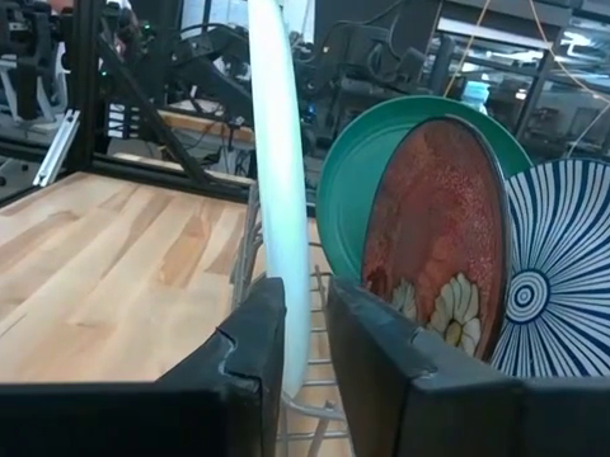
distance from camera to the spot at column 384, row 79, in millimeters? 682mm from the camera.
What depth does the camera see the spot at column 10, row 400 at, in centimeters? Around 3.3cm.
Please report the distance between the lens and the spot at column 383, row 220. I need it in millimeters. Around 371mm.
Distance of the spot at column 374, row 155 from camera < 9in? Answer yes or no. No.
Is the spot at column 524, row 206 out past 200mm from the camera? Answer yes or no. Yes.
